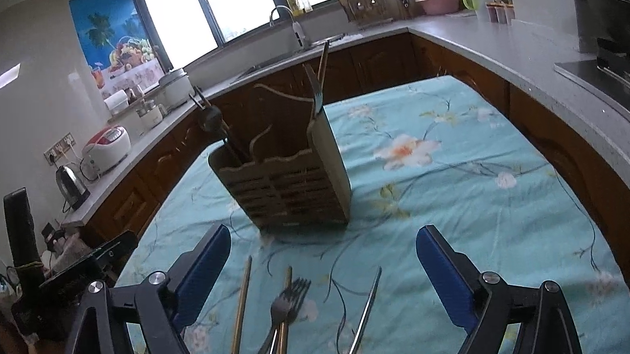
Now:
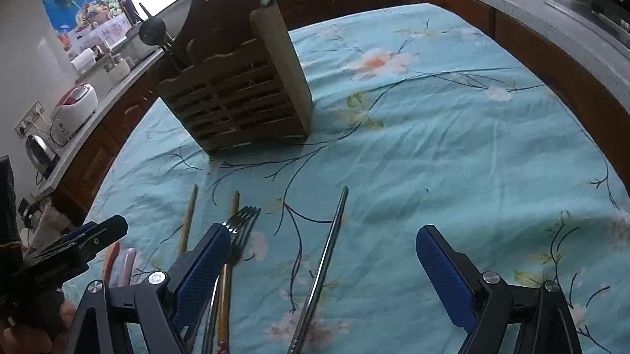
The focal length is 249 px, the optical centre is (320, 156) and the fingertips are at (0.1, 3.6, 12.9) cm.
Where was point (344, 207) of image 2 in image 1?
[378, 282]
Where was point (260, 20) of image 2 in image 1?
[314, 130]
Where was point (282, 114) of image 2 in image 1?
[328, 206]
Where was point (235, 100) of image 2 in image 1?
[289, 192]
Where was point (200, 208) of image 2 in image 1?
[256, 277]
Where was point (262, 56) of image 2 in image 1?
[316, 163]
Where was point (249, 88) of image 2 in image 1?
[302, 186]
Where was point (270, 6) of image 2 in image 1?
[320, 114]
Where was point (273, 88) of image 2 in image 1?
[323, 187]
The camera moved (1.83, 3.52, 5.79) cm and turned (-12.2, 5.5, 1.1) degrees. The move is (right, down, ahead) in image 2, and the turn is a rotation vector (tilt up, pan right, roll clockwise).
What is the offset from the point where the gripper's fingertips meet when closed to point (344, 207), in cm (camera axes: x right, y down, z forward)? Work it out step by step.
Match in image 1: (378, 282)
Lens distortion: too large to triangulate
Depth by eye ~ 17.5 cm
Right of the camera = (x - centre x) * depth / focal length = (344 - 320) * 17.5 / 249 = 1.7 cm
Down from the camera = (y - centre y) * depth / focal length = (207 - 156) * 17.5 / 249 = 3.6 cm
Offset = (right, down, depth) - fingertips = (1.7, 3.6, 17.5) - (0.1, 3.6, 12.9) = (1.6, 0.0, 4.6) cm
Between the fingers? no
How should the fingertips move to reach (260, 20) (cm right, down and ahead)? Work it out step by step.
Match in image 1: (314, 130)
Lens distortion: too large to triangulate
Depth by eye ~ 17.1 cm
Right of the camera ~ -4.7 cm
Down from the camera ~ -10.8 cm
Offset = (right, down, depth) - fingertips = (-4.7, -10.8, 17.1) - (0.1, 3.6, 12.9) = (-4.8, -14.4, 4.2) cm
Between the fingers? no
